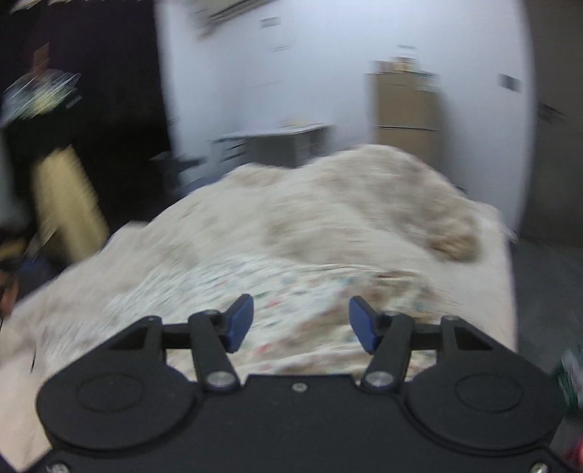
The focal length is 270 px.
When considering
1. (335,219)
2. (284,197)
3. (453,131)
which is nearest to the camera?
(335,219)

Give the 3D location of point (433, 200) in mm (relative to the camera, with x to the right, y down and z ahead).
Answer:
(372, -109, 703)

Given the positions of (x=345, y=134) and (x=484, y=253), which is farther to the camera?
(x=345, y=134)

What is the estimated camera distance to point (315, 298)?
1.256ft

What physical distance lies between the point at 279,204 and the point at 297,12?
6.626 feet

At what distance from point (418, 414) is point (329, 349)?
29.7 cm

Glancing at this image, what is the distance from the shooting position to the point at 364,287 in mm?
385

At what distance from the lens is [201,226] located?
36.94 inches

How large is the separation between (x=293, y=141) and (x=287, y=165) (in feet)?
0.76

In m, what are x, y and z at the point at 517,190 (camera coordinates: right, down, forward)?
(1.444, -0.328, 1.372)

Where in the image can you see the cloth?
(255, 287)

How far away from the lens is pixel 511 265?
127.3 cm

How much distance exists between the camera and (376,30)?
1.41 meters

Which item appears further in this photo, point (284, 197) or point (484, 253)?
point (484, 253)

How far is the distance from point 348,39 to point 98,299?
2090mm

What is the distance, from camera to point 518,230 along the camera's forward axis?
1.44 meters

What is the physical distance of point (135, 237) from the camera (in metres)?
0.89

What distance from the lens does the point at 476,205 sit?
3.359 ft
